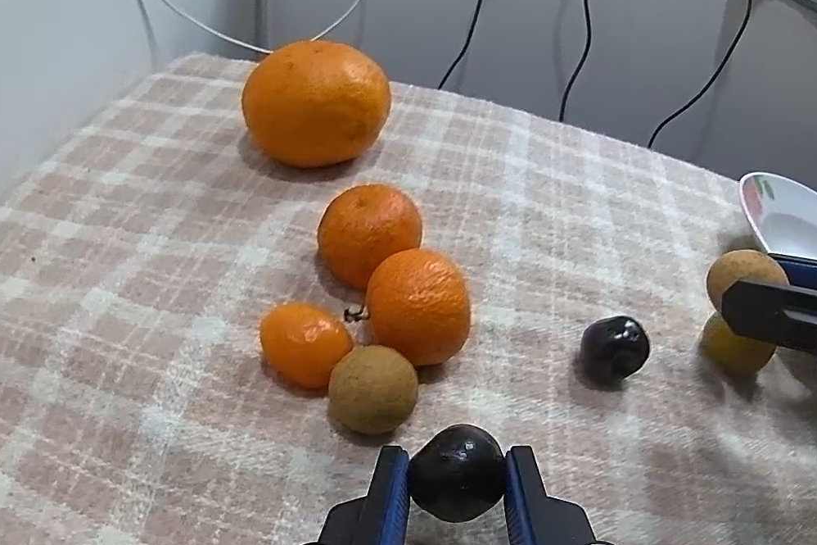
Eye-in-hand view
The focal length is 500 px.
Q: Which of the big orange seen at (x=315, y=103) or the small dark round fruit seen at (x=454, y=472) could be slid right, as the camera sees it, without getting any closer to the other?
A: The small dark round fruit.
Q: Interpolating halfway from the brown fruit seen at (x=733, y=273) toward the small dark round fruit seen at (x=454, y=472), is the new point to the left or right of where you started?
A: Left.
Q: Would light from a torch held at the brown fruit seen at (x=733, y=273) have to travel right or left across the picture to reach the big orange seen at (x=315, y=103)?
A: Left.
